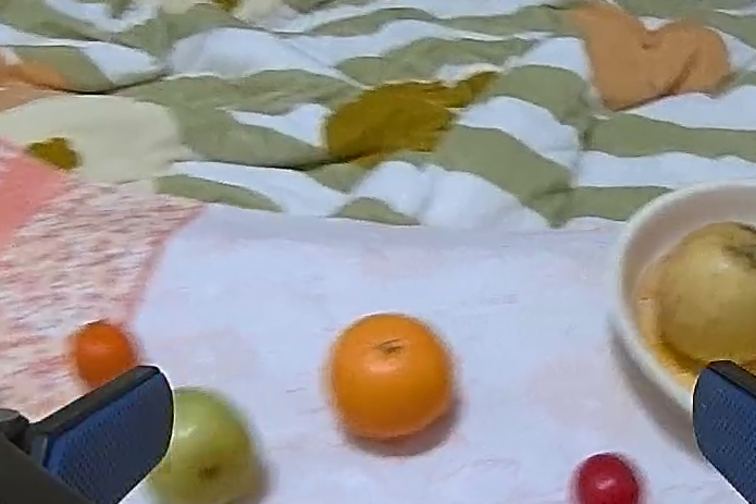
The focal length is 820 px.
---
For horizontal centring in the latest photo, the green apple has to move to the right.
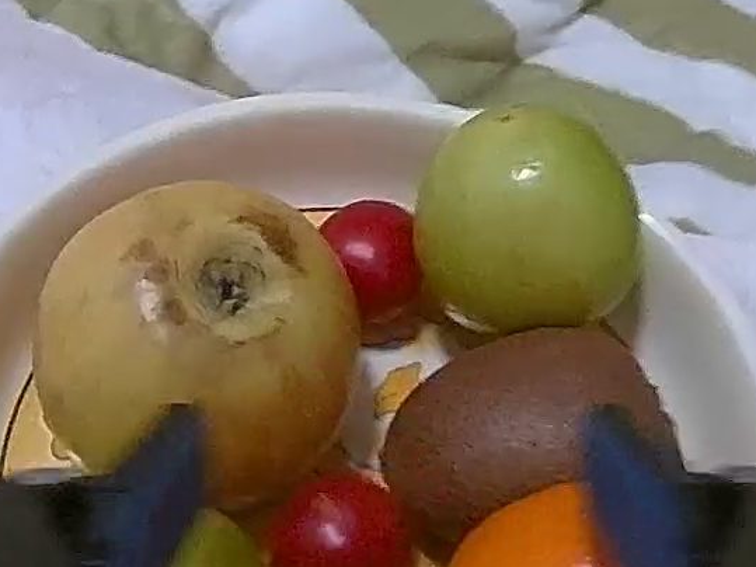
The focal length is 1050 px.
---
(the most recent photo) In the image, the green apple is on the right.
